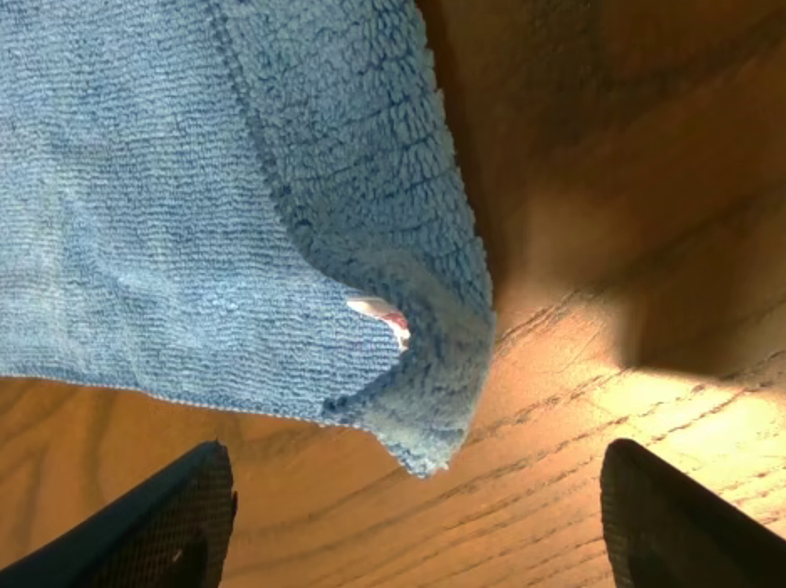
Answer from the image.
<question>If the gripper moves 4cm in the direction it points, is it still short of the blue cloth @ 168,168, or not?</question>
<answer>yep</answer>
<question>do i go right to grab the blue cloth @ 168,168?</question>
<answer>nope</answer>
